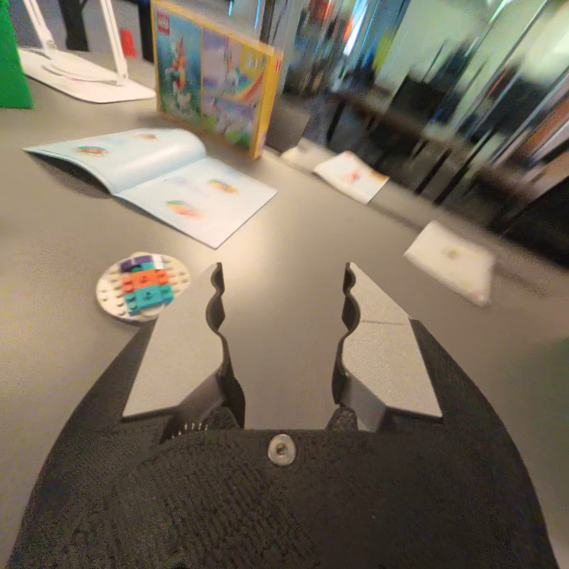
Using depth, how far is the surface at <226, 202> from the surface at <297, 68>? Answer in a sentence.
The surface at <226, 202> and the surface at <297, 68> sit about 598.9 centimeters from each other.
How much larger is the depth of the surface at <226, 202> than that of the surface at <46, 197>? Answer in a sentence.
Depth-wise, the surface at <226, 202> exceeds the surface at <46, 197> by 8.1 centimeters.
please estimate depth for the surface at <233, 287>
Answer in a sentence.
The surface at <233, 287> lies at roughly 22.2 centimeters from the camera.
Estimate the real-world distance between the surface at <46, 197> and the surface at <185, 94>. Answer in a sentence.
The vector from the surface at <46, 197> to the surface at <185, 94> has a length of 29.0 centimeters.
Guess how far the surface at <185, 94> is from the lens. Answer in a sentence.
The surface at <185, 94> has a depth from the camera of 39.2 centimeters.
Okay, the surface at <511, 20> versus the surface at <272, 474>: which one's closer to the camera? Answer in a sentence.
The nearer to the camera, of the surface at <511, 20> and the surface at <272, 474>, is the surface at <272, 474>.
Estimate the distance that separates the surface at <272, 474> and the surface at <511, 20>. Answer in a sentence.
Measured point to point, the surface at <272, 474> and the surface at <511, 20> are 662.1 centimeters apart.
